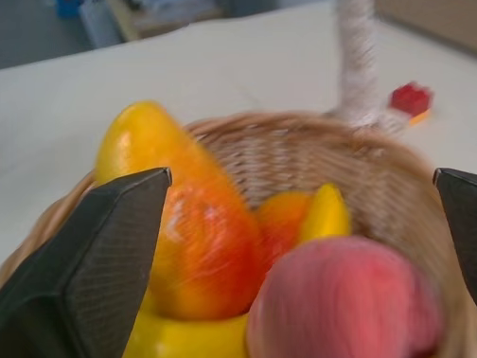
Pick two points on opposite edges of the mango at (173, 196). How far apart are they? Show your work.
Real size: about 11.1 cm
Edges: (131, 106), (230, 316)
Size in the image = sqrt((230 - 131)^2 + (316 - 106)^2) = 232 px
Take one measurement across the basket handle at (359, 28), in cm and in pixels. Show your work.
Real size: about 1.8 cm
Edges: (338, 28), (374, 28)
Size in the image = 374 - 338 = 36 px
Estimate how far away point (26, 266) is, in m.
0.06
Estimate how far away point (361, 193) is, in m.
0.24
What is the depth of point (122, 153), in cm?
16.8
